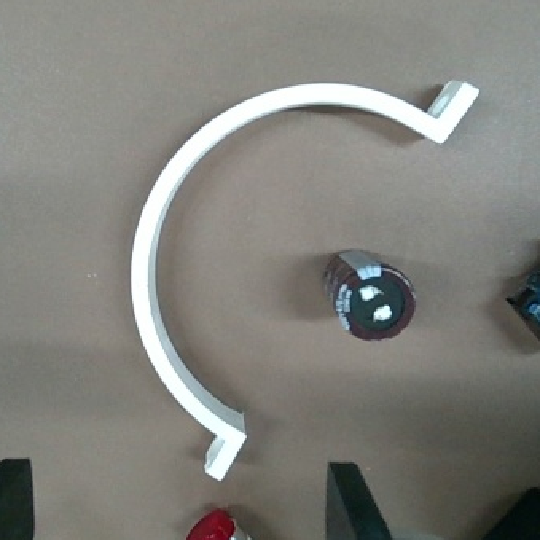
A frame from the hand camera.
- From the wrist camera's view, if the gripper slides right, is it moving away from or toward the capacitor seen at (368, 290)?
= toward
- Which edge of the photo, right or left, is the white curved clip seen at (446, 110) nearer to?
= right
